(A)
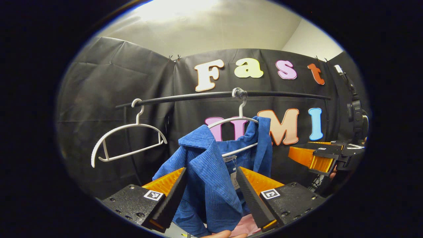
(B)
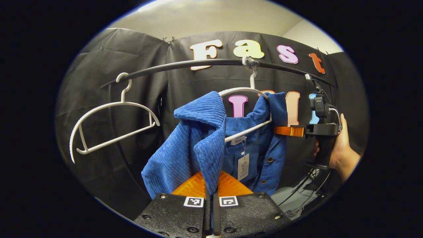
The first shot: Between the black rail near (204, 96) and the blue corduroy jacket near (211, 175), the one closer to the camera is the blue corduroy jacket.
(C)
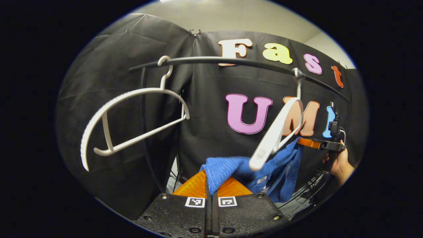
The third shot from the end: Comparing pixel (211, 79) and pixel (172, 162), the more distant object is pixel (211, 79).
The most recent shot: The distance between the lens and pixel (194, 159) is 31.9 inches.
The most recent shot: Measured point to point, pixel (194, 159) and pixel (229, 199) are 32.2 inches apart.
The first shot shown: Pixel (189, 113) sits 32.4 inches from the camera.
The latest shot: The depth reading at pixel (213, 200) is 2.6 inches.
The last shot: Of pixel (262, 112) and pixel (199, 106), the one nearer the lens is pixel (262, 112).
